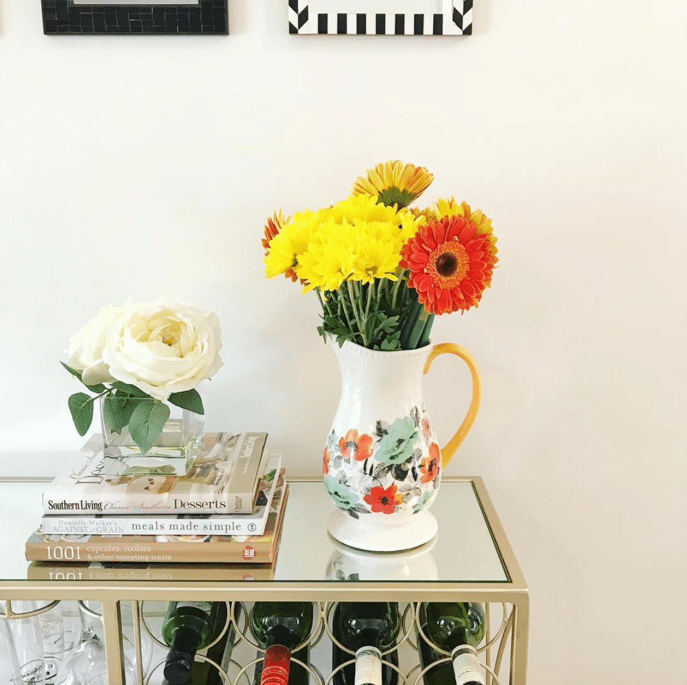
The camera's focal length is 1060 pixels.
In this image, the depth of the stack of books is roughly 3.9 feet.
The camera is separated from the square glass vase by 4.1 feet.
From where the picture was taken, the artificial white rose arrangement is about 3.9 feet away.
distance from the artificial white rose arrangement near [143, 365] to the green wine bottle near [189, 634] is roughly 1.1 feet
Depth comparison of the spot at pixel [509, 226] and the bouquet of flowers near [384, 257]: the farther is the spot at pixel [509, 226].
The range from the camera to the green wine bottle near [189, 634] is 4.1 feet.
